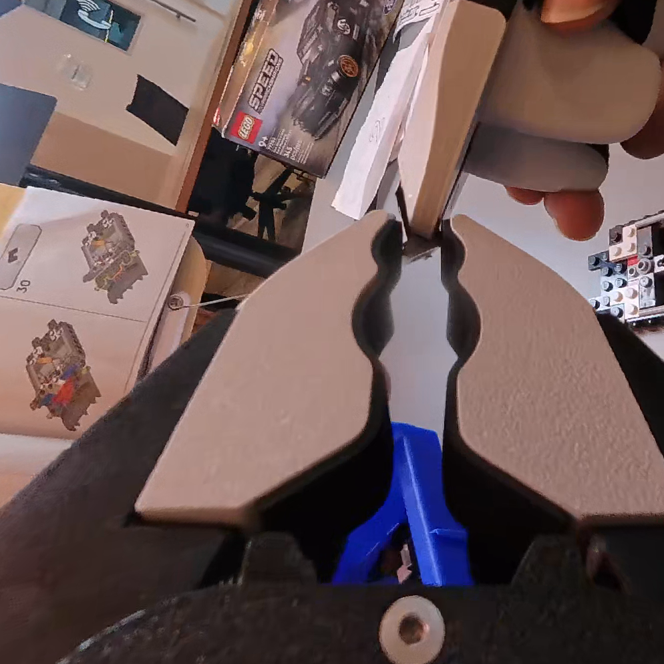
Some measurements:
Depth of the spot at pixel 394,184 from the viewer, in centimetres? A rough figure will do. Approximately 52 centimetres
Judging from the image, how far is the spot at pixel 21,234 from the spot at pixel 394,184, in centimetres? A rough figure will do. Approximately 31 centimetres
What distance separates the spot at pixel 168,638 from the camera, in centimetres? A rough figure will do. Approximately 6 centimetres
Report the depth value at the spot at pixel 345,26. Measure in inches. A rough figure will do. Approximately 24 inches
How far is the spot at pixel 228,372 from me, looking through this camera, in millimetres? Approximately 86 millimetres
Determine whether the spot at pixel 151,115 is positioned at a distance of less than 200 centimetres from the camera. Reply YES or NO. NO
